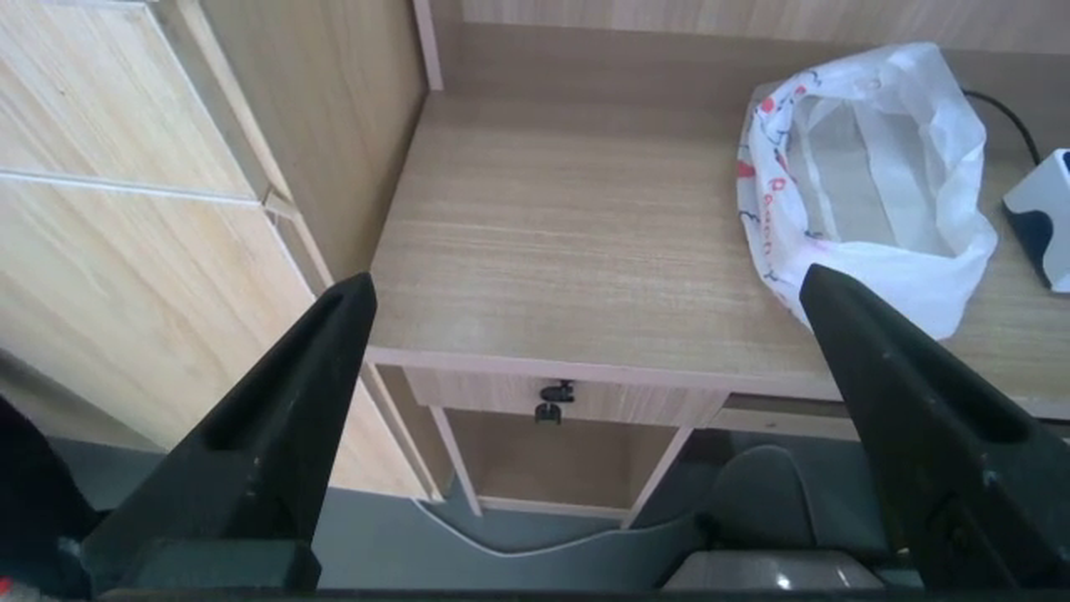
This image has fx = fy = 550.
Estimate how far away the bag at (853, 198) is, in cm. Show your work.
True size ≈ 22.9 cm
Opposite edges: (738, 210), (982, 186)
Size in the image = √((982 − 738)² + (210 − 186)²) = 245 px
Depth = focal length × true size ÷ size in the image = 550 × 22.9 ÷ 245 = 51.4 cm
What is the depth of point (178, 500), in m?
0.072
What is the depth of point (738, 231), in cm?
50.8
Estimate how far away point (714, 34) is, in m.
0.684
